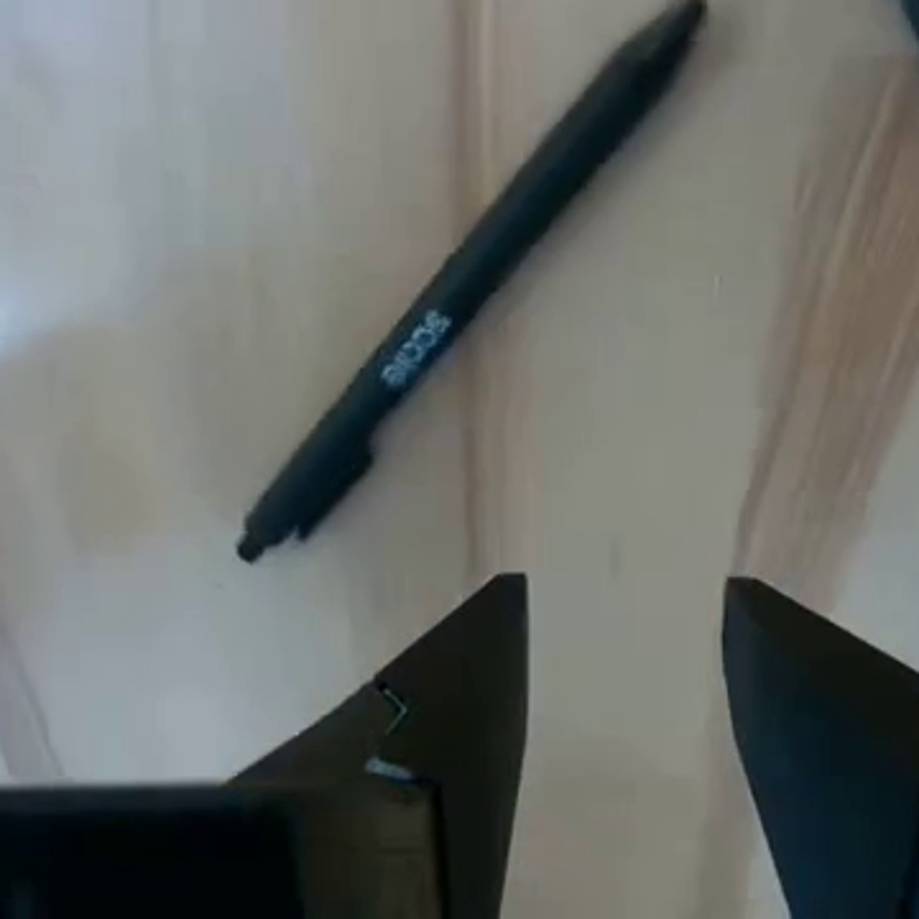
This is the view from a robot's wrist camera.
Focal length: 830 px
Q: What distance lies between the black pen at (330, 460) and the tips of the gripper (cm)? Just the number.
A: 9.9
